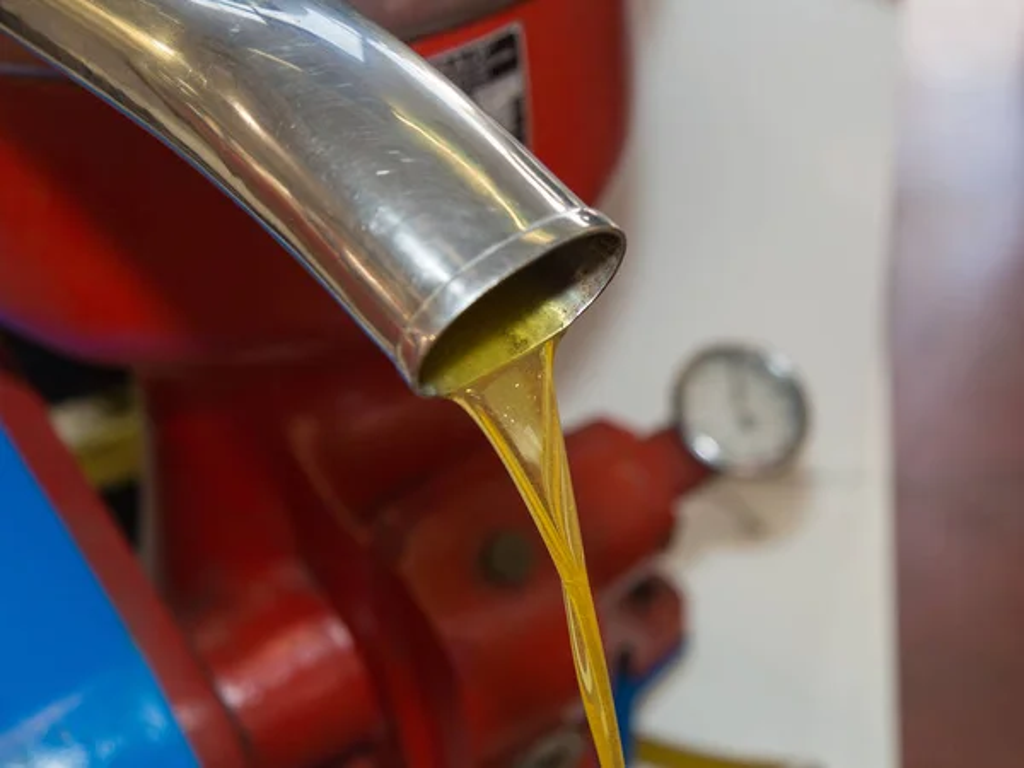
The gauge dial width? Reply in plain English. A grasp on the gauge dial requires a jaw opening of about 5.4 centimetres.
What depth does the camera see the gauge dial at? Reply in plain English. Relative to the camera, the gauge dial sits at a depth of 69.4 centimetres.
Length of the pipe opening (longest side)? Reply in plain English. Lengthwise, the pipe opening comes in at around 6.0 centimetres.
